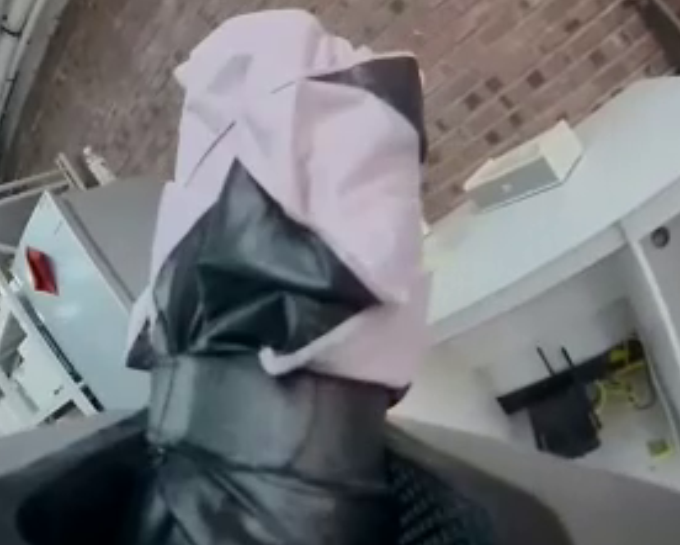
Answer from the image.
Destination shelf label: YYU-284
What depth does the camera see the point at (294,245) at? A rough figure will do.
78 millimetres
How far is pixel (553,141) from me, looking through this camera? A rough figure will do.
701 millimetres
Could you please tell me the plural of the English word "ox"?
Oxen
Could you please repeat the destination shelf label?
The destination shelf label is YYU-284.
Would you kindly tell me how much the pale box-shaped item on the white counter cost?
I can't tell its price from the photo.
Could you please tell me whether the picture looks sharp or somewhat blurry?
Somewhat blurry
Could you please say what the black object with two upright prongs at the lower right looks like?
A router with antennas
